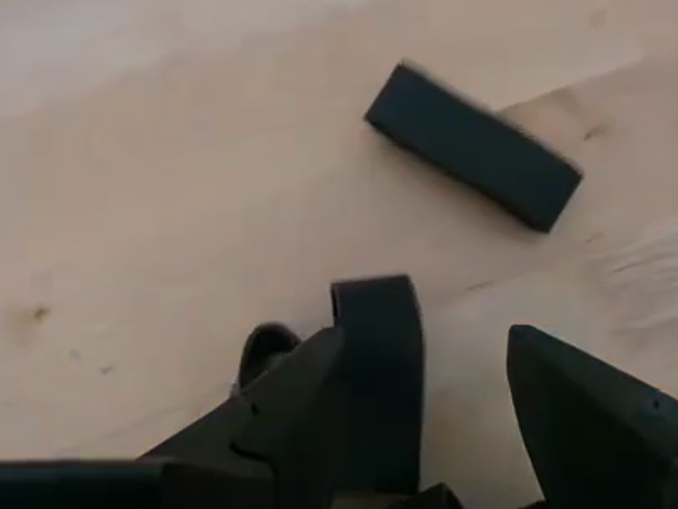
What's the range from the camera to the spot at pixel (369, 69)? Depth: 15.9 cm.
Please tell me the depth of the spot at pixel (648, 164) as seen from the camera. About 14.9 cm.
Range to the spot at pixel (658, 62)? The depth is 15.6 cm.
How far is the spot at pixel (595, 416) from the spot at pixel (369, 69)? The distance is about 12.0 cm.
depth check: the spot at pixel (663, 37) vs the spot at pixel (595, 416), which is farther the spot at pixel (663, 37)
